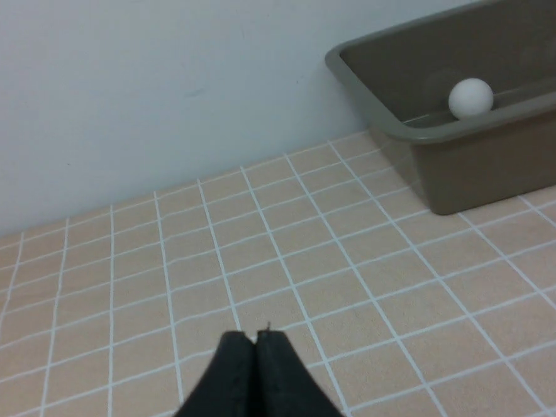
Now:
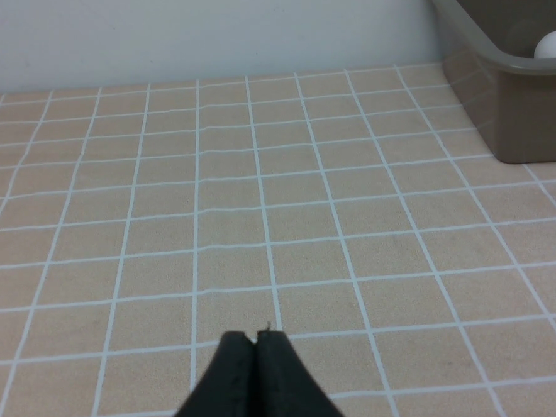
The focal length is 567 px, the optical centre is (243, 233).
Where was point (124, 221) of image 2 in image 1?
[107, 347]
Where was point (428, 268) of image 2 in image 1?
[389, 335]
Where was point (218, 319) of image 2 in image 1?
out of view
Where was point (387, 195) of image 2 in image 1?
[342, 269]
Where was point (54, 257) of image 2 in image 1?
[48, 400]
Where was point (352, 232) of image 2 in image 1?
[316, 313]
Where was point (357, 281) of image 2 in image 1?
[328, 362]
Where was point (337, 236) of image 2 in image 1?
[304, 319]
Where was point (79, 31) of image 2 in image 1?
[37, 173]
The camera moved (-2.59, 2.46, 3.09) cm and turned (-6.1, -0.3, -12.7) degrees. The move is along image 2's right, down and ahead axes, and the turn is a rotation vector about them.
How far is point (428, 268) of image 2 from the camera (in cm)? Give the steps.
In image 1: (389, 335)
Lens distortion: small
Without the rotation = (389, 335) rotated by (6.1, 0.3, 12.7) degrees = (371, 304)
Shift in x = 371 - 428 = -57 px
Pixels from centre = 371 - 243 = 128 px
Depth = (focal length × move right - pixels from centre × move ahead) / shift = (567 × (-2.59) - 128 × 3.09) / (-57) = (-1468.53 - 395.52) / (-57) = -1864.05 / (-57) = 32.7 cm
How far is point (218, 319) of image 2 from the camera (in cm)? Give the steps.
In image 1: out of view, so can't triangulate
Depth ≈ 31.2 cm
